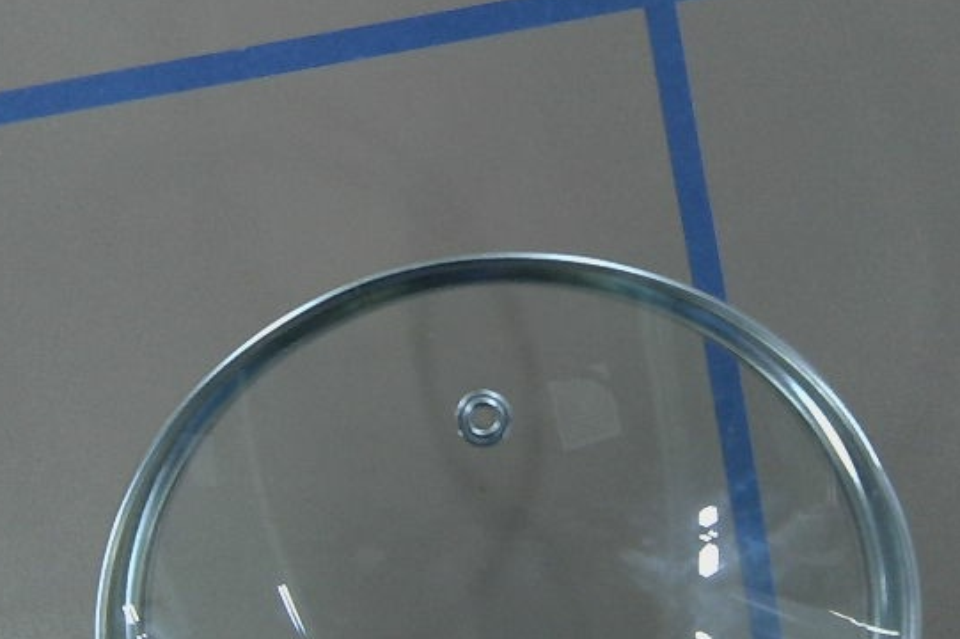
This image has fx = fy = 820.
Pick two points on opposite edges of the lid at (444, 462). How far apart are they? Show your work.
Real size ≈ 16.6 cm
Edge pixels: (144, 462), (877, 462)
Size in the image = 877 − 144 = 733 px
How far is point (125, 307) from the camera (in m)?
0.264
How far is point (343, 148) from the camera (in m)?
0.262
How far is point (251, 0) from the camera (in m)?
0.259
